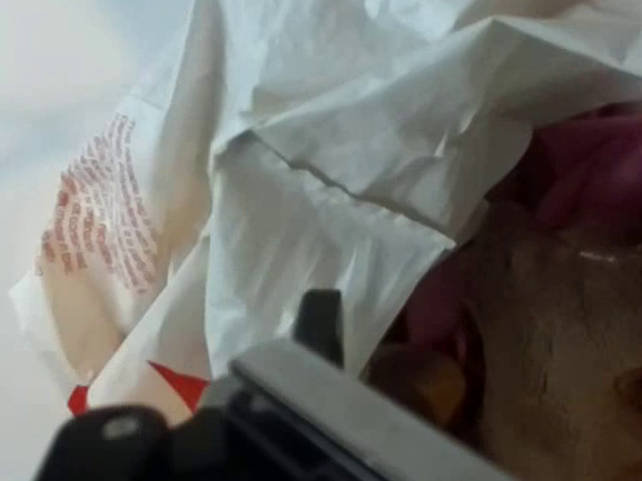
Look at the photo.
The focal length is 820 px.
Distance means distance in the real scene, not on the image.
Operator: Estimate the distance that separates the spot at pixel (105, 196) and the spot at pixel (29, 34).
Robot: 2.6 in
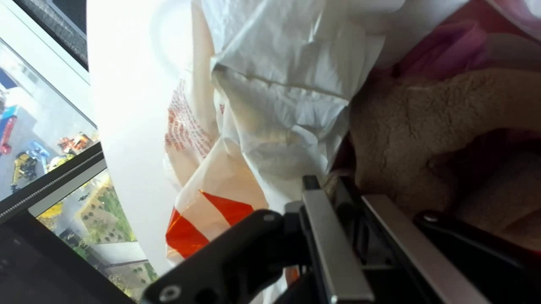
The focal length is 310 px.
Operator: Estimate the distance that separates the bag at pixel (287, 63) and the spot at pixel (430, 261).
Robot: 3.7 in
